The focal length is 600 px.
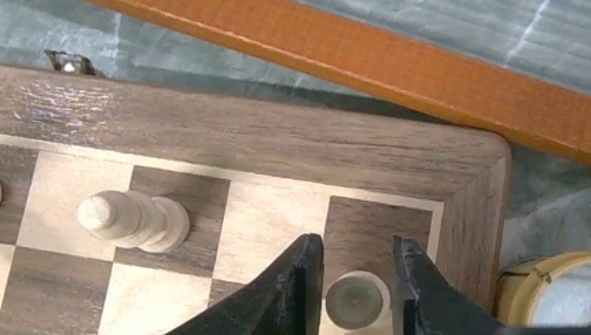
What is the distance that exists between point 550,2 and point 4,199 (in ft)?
0.63

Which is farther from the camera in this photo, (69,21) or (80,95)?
(69,21)

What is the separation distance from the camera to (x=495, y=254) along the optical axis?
169 millimetres

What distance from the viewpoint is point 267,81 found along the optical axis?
216 mm

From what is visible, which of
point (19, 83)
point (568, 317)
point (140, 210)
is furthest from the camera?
point (19, 83)

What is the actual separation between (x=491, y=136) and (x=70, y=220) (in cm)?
13.0

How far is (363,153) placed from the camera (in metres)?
0.18

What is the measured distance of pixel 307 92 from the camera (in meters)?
0.21

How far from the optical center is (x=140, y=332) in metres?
0.18

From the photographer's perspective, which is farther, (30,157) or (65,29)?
(65,29)

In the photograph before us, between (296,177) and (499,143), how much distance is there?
0.06m

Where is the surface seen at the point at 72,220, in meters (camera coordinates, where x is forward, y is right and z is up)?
(0.191, -0.067, -0.016)

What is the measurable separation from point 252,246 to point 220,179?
23 millimetres

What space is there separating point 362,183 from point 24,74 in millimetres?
113

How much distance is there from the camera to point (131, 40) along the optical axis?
0.23 metres

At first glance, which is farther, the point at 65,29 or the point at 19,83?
the point at 65,29

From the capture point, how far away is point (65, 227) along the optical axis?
0.19 m

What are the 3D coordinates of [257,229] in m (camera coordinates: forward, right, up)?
(0.181, -0.011, -0.019)

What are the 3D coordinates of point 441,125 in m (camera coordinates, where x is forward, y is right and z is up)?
(0.179, 0.045, 0.013)

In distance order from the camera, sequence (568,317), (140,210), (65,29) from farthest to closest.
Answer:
(65,29) → (568,317) → (140,210)

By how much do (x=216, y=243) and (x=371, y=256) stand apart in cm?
4.7

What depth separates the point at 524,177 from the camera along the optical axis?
195 mm

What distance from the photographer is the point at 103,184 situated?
0.19 meters
